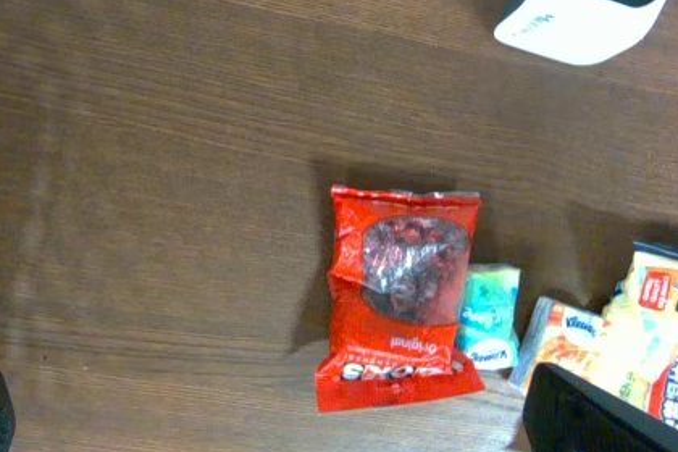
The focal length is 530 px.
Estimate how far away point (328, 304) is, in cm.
39.7
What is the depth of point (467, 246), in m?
0.377
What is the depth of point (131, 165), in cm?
38.0
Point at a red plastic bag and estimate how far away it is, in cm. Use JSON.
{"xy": [394, 364], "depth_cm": 36.6}
